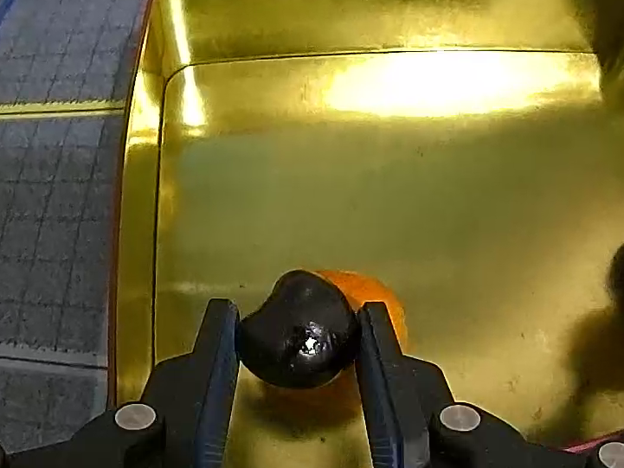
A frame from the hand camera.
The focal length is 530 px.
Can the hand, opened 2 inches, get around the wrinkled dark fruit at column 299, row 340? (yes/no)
yes
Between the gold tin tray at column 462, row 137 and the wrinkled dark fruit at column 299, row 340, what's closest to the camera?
It looks like the wrinkled dark fruit is nearer.
